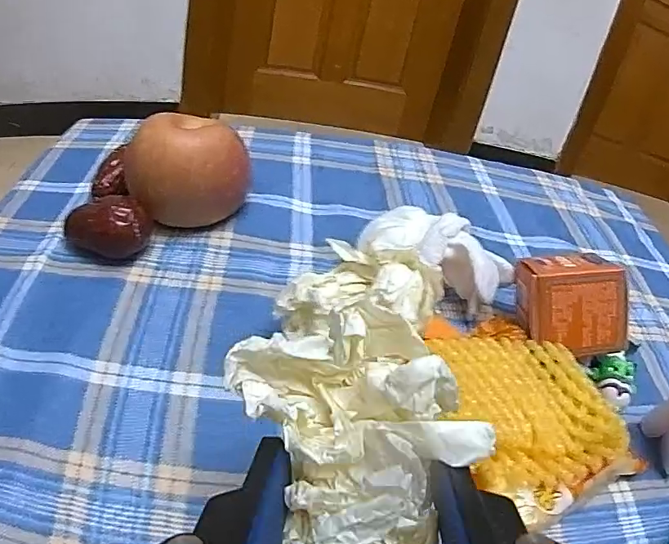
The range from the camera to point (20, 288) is 0.233 m.
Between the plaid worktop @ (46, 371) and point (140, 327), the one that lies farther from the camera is point (140, 327).
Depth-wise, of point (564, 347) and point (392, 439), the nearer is point (392, 439).
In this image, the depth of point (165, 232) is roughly 0.286 m.
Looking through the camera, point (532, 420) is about 0.176 m away.
